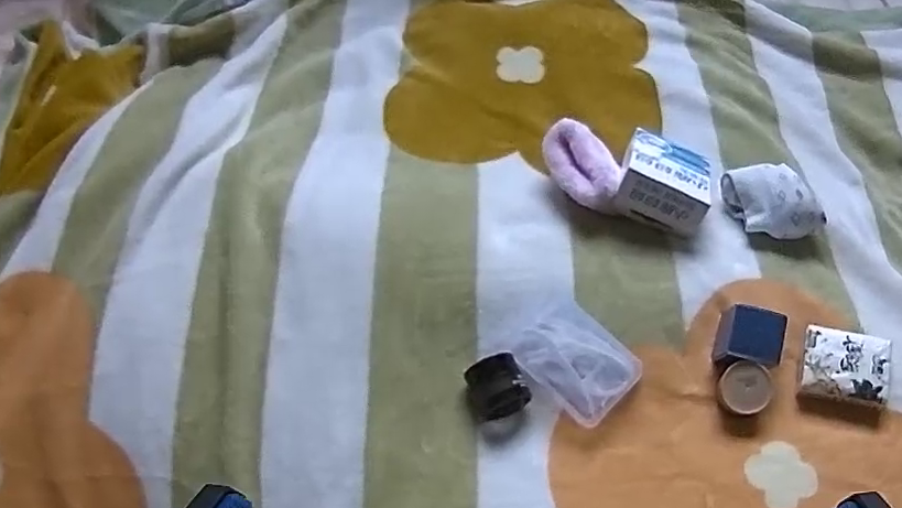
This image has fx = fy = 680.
* **the cardboard box at (667, 182) width across:** 68 millimeters
* **the flowered blanket at (240, 246) depth (from camera):** 445 millimeters
* **estimated depth of the cardboard box at (667, 182):** 469 millimeters
